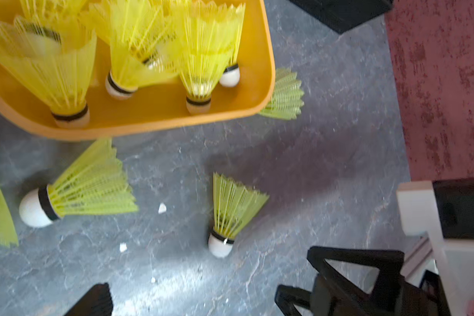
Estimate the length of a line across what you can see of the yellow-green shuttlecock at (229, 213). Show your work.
True size: about 7.8 cm
Endpoints: (212, 253), (242, 184)
Size in the image = sqrt((242 - 212)^2 + (253 - 184)^2) = 75 px
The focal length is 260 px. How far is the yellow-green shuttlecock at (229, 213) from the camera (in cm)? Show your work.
Distance = focal length * true size / size in the image = 260 * 7.8 / 75 = 27.0 cm
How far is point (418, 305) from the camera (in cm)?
18.0
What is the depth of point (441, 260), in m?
0.160
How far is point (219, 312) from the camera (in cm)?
28.8
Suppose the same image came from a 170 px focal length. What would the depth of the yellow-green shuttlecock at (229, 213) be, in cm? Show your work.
Distance = focal length * true size / size in the image = 170 * 7.8 / 75 = 17.7 cm
